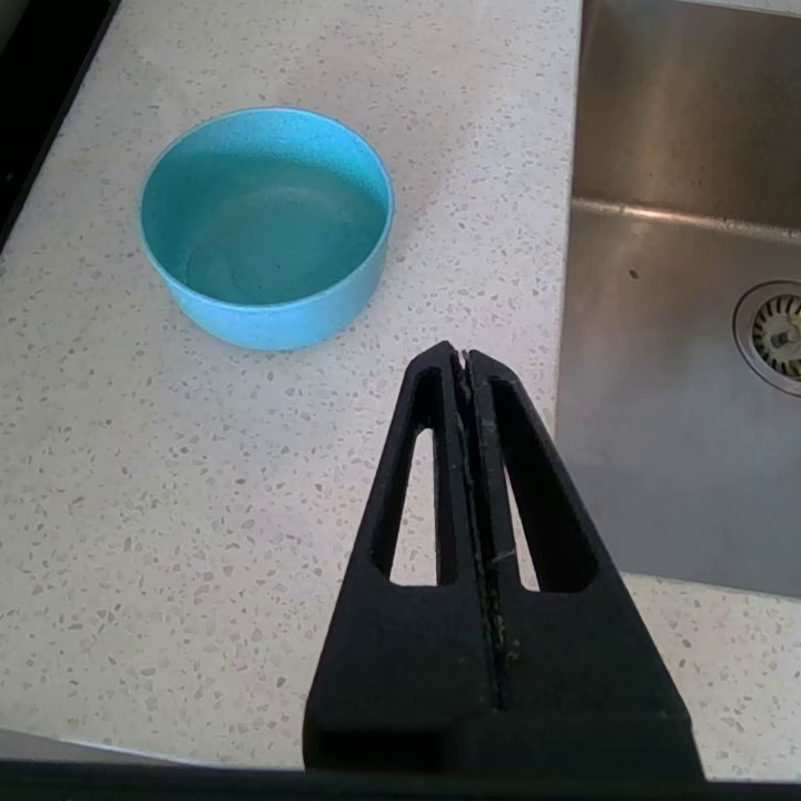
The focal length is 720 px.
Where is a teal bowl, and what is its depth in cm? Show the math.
Location: (269, 198)
Edges: (240, 345), (285, 107)
Span in the image = sqrt((285 - 240)^2 + (345 - 107)^2) = 242 px
Actual span: about 11.0 cm
Distance = focal length * actual span / span in the image = 720 * 11.0 / 242 = 32.7 cm
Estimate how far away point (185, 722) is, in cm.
26.2
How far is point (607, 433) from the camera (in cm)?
44.6
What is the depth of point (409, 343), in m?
0.329
